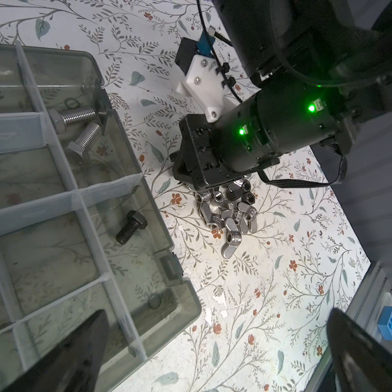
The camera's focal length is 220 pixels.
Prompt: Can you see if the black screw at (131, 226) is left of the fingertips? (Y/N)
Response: Y

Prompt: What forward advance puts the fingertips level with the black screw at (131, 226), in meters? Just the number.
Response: 0.142

